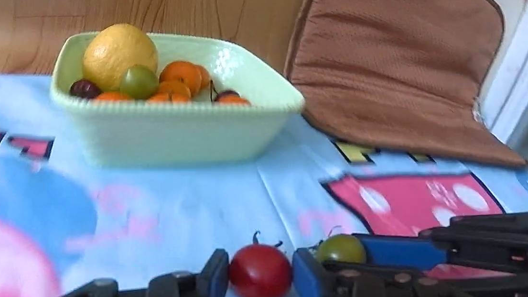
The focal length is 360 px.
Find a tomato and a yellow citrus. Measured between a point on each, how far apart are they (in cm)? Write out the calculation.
Tomato: at (261, 269), depth ~ 14.9 cm
Yellow citrus: at (123, 45), depth ~ 23.9 cm
Difference in the image plane ~ 17.3 cm
Depth difference = 23.9 - 14.9 = 9.0 cm
Distance = sqrt(difference in the image plane**2 + depth difference**2) = sqrt(17.3**2 + 9.0**2) = 19.5 cm
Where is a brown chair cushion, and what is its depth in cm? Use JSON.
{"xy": [396, 41], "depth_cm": 43.0}
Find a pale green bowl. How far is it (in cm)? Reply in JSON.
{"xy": [120, 134], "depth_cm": 19.2}
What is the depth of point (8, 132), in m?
0.210
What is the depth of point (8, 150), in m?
0.196
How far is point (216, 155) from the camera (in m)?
0.238
